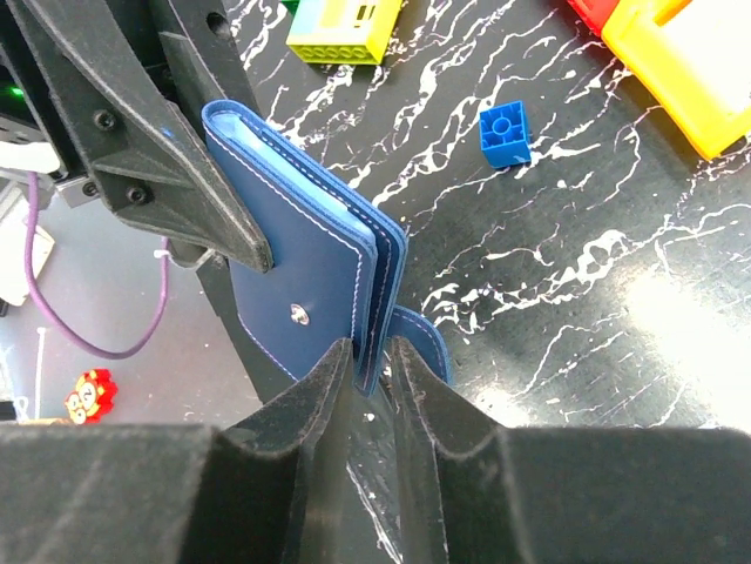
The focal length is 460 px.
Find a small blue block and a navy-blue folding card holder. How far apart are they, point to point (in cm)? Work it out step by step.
Small blue block: pixel (505, 128), depth ≈ 34.6 cm
Navy-blue folding card holder: pixel (330, 288), depth ≈ 13.3 cm
Gap in the image plane ≈ 16.3 cm
Depth gap = 34.6 − 13.3 = 21.3 cm
Straight-line distance = √(gap in the image plane² + depth gap²) = √(16.3² + 21.3²) = 26.8 cm
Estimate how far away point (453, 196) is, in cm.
39.2
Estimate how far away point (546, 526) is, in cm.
3.0
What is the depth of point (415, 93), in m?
0.423
